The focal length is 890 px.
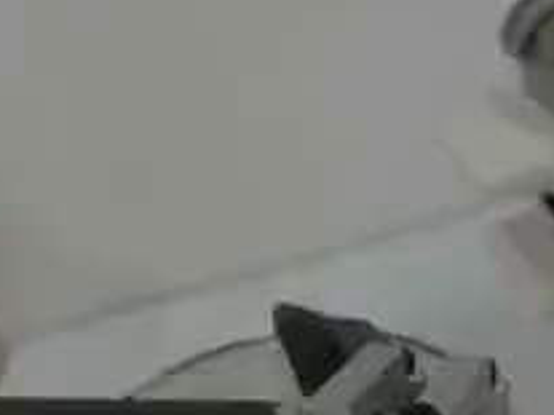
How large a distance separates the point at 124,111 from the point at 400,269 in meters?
0.25

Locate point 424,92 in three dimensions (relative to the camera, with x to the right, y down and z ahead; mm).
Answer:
(111, -92, 735)

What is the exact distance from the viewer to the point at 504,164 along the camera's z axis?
1.168 feet

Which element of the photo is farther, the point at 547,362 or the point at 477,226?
the point at 477,226

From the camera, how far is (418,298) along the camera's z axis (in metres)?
0.67

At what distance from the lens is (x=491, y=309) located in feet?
2.10

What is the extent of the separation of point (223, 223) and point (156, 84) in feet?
0.44

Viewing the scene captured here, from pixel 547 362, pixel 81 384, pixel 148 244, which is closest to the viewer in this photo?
pixel 547 362

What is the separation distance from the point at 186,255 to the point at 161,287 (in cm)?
3.8

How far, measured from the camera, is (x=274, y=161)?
751 millimetres

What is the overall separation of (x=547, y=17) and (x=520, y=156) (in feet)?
0.42

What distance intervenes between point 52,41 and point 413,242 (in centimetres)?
33.0

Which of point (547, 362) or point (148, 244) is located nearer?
point (547, 362)

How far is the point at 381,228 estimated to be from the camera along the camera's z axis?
0.77m

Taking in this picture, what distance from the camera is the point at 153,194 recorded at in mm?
757

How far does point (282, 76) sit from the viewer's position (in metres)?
0.72

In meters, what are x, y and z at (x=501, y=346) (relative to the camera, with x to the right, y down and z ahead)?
(0.131, 0.082, 0.599)

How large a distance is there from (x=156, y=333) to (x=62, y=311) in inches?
4.21

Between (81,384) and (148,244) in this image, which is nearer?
(81,384)

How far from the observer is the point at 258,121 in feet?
2.42

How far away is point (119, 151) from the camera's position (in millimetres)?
742

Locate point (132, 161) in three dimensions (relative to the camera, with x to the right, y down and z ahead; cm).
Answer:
(-12.2, -3.8, 74.5)

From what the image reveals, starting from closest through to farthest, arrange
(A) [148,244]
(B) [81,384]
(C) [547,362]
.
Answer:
(C) [547,362]
(B) [81,384]
(A) [148,244]
